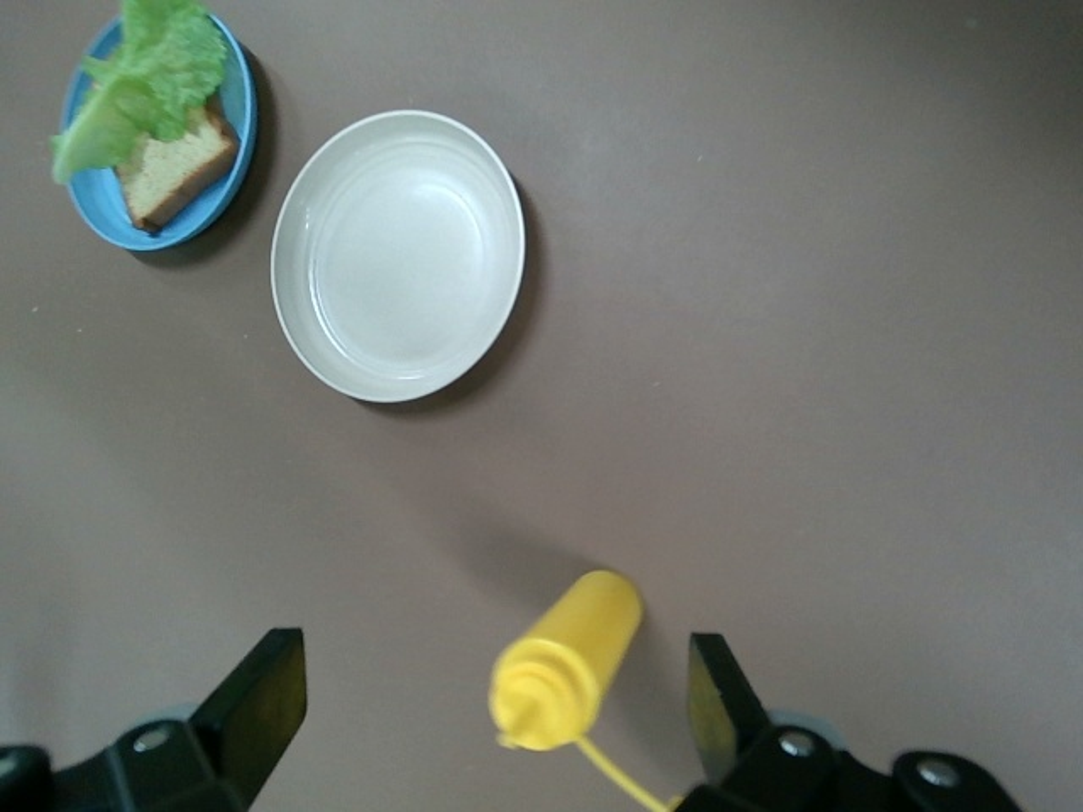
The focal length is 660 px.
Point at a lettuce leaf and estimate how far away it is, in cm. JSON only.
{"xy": [163, 71], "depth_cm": 48.7}
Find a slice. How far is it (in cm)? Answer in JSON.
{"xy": [163, 176], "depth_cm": 51.5}
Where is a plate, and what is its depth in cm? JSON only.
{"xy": [400, 235], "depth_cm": 46.5}
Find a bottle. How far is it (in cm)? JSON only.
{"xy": [554, 675], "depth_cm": 27.6}
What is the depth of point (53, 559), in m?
0.583
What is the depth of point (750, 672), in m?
0.390
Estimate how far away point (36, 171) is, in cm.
59.6
